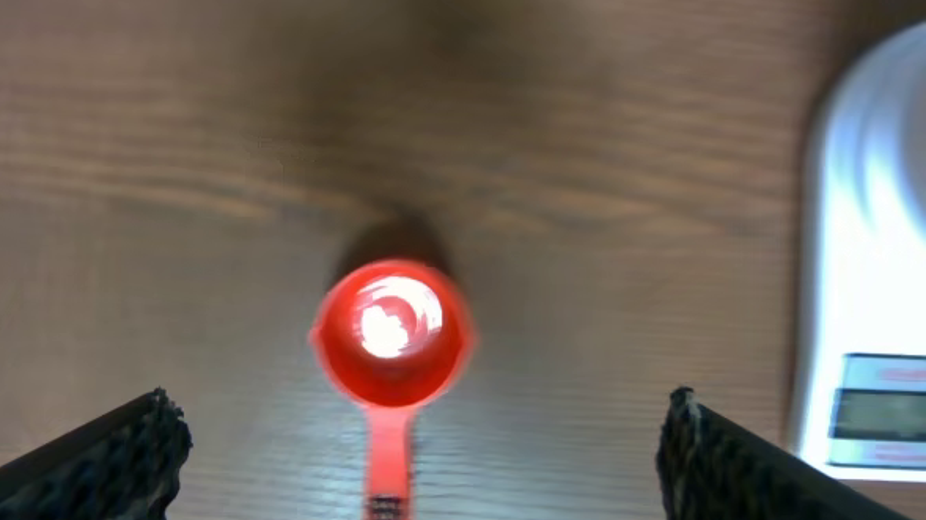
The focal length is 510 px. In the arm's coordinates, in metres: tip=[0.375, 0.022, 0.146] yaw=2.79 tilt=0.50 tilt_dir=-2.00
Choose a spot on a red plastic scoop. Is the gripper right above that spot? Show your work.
Red plastic scoop: at (393, 340)
Where the gripper would land: (411, 337)
Error right in the picture ≈ -0.008 m
Error up in the picture ≈ -0.001 m
Picture right, in the arm's axes = (cos(yaw), sin(yaw)) = (cos(2.79), sin(2.79)) = (-0.939, 0.344)
Picture up, in the arm's axes = (-sin(yaw), cos(yaw)) = (-0.344, -0.939)
Move = error right × picture right + error up × picture up = -0.008 × (-0.939, 0.344) + (-0.001) × (-0.344, -0.939) = (0.008, -0.002) m
Goal = tip + move = (0.375, 0.022) + (0.008, -0.002) = (0.383, 0.020) m
Length of the move = √(0.008² + (-0.002)²) = 0.008 m
Lined up (within 0.02 m)? 0.008 < 0.02, so yes
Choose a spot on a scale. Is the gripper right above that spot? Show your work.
Scale: at (857, 428)
Where the gripper would land: (411, 337)
Error right in the picture ≈ 0.210 m
Error up in the picture ≈ -0.041 m
Picture right, in the arm's axes = (cos(yaw), sin(yaw)) = (cos(2.79), sin(2.79)) = (-0.939, 0.344)
Picture up, in the arm's axes = (-sin(yaw), cos(yaw)) = (-0.344, -0.939)
Move = error right × picture right + error up × picture up = 0.210 × (-0.939, 0.344) + (-0.041) × (-0.344, -0.939) = (-0.183, 0.111) m
Goal = tip + move = (0.375, 0.022) + (-0.183, 0.111) = (0.192, 0.133) m
Length of the move = √((-0.183)² + 0.111²) = 0.214 m
Lined up (within 0.02 m)? 0.214 ≥ 0.02, so no
